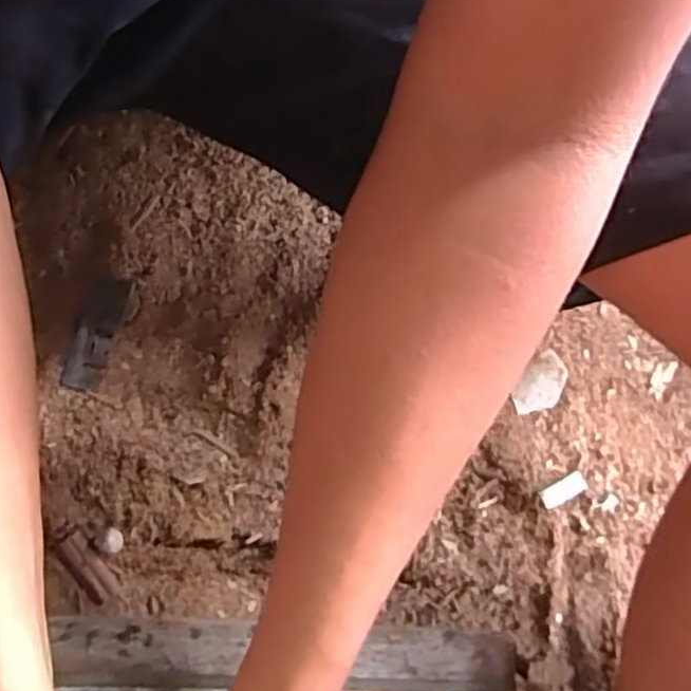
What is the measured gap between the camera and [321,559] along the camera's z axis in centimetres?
28.7

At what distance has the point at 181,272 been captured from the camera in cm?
52.0

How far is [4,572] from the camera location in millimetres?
294

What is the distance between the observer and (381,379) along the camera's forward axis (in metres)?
0.27

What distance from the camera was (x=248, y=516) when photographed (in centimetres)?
44.8

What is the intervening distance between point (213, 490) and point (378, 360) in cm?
21.9

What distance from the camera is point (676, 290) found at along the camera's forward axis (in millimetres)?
336

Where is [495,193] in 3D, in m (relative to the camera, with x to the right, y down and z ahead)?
(0.048, -0.051, 0.250)

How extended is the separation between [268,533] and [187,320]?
0.16 metres

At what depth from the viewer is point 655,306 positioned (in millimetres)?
348

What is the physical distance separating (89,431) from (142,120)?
9.98 inches

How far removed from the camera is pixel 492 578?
18.54 inches

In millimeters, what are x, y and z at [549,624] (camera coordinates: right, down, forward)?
(119, 168, 465)

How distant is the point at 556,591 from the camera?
1.546ft

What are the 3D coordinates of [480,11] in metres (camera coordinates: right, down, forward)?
(0.039, -0.103, 0.227)
